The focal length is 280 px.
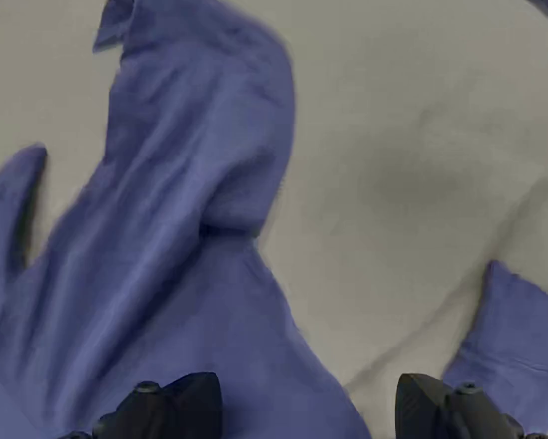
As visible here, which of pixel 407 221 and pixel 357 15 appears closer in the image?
pixel 407 221

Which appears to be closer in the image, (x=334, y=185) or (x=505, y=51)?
(x=334, y=185)

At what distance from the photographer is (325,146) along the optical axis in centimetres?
15.4

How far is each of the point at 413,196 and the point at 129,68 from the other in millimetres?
209

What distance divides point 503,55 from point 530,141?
0.400ft

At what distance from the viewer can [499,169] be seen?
15.0 centimetres

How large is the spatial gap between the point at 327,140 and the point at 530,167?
163 millimetres

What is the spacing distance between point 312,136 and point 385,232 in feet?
0.221

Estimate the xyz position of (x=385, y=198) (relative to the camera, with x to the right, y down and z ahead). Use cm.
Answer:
(6.2, -1.2, 14.9)

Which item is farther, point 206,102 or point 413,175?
point 206,102

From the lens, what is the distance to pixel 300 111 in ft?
0.539

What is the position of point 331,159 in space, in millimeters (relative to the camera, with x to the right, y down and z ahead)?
(31, -33, 153)

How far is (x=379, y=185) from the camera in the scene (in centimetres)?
15.0

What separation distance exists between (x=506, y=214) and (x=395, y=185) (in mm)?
80

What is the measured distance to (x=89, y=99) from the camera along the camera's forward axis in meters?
0.161

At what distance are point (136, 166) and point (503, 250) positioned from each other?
25.8 cm

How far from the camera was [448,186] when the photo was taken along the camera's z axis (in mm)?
145

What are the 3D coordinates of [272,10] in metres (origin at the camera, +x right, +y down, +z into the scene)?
(-0.006, -0.175, 0.199)

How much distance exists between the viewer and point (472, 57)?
7.50 inches

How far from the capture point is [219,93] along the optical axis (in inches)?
7.53

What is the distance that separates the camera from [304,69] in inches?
6.77
